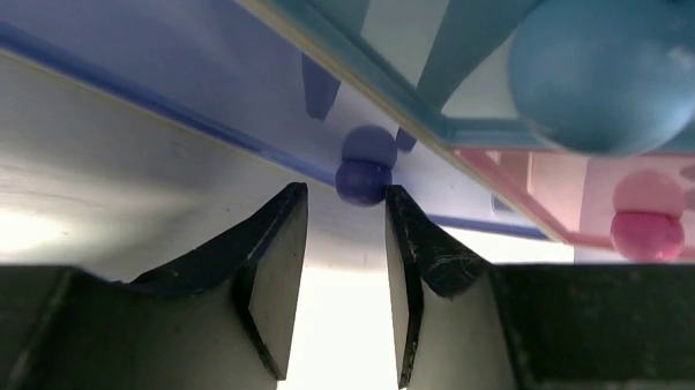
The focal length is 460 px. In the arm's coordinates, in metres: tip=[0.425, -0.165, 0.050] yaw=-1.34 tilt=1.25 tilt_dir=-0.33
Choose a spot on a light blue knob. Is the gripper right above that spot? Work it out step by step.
Light blue knob: pixel (608, 69)
Spot straight below the gripper: (344, 193)
Error right in the image ≈ -0.054 m, after correcting for the viewing angle (in raw pixels, the point is right of the landing spot)
Error up in the image ≈ 0.022 m
Image right, in the arm's axes = (cos(yaw), sin(yaw)) = (cos(-1.34), sin(-1.34)) = (0.229, -0.973)
Image up, in the arm's axes = (-sin(yaw), cos(yaw)) = (0.973, 0.229)
Move = error right · image right + error up · image up = -0.054 · (0.229, -0.973) + 0.022 · (0.973, 0.229) = (0.009, 0.058) m
New position = tip + move = (0.425, -0.165) + (0.009, 0.058) = (0.434, -0.107) m
Distance to move = √(0.009² + 0.058²) = 0.059 m
Lined up (within 0.02 m)? 0.059 ≥ 0.02, so no
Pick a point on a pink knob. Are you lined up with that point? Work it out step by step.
Pink knob: pixel (647, 233)
Spot straight below the gripper: (344, 193)
Error right in the image ≈ 0.040 m
Error up in the image ≈ -0.012 m
Image right, in the arm's axes = (cos(yaw), sin(yaw)) = (cos(-1.34), sin(-1.34)) = (0.229, -0.973)
Image up, in the arm's axes = (-sin(yaw), cos(yaw)) = (0.973, 0.229)
Move = error right · image right + error up · image up = 0.040 · (0.229, -0.973) + (-0.012) · (0.973, 0.229) = (-0.003, -0.042) m
New position = tip + move = (0.425, -0.165) + (-0.003, -0.042) = (0.422, -0.207) m
Distance to move = √((-0.003)² + (-0.042)²) = 0.042 m
Lined up (within 0.02 m)? 0.042 ≥ 0.02, so no
